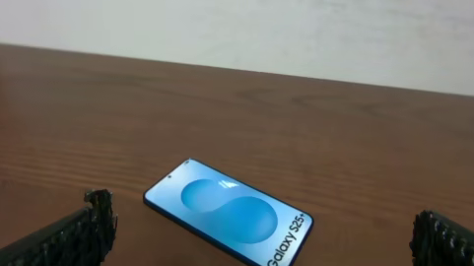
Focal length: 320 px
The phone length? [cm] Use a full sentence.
The longest side of the phone is approximately 15.8 centimeters.
